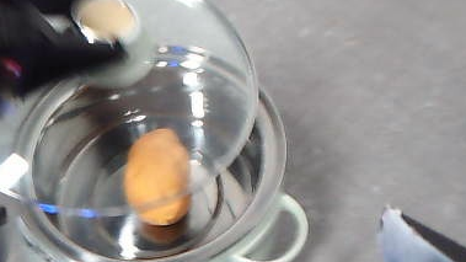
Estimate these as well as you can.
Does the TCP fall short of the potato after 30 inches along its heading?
No
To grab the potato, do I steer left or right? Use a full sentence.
Measured against the claw, the potato lies left.
